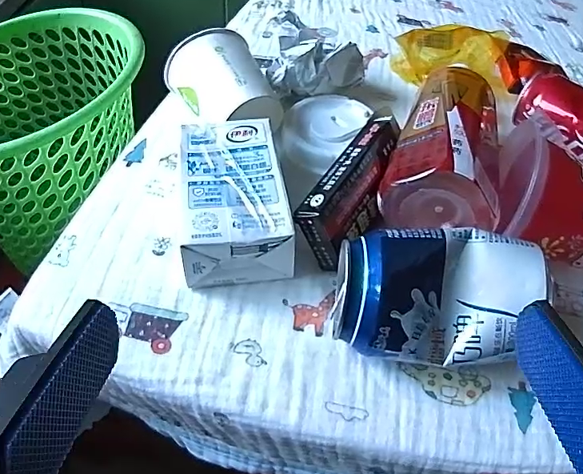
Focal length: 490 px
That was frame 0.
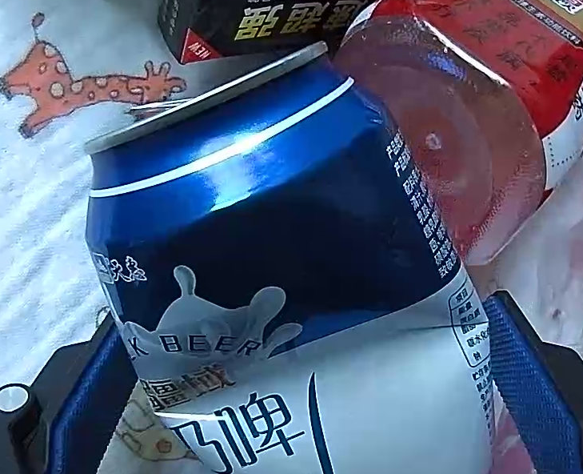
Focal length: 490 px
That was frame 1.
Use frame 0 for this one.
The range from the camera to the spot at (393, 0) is 57 centimeters.
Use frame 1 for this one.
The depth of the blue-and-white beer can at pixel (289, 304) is 8 centimeters.
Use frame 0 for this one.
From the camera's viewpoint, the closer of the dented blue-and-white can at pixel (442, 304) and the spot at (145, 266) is the dented blue-and-white can at pixel (442, 304).
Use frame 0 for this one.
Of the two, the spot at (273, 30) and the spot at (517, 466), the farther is the spot at (273, 30).
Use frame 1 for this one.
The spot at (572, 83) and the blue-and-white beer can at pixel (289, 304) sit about 8 centimeters from each other.
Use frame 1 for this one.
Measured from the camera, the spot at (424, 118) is 11 centimeters away.
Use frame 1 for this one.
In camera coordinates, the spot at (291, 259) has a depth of 8 centimeters.
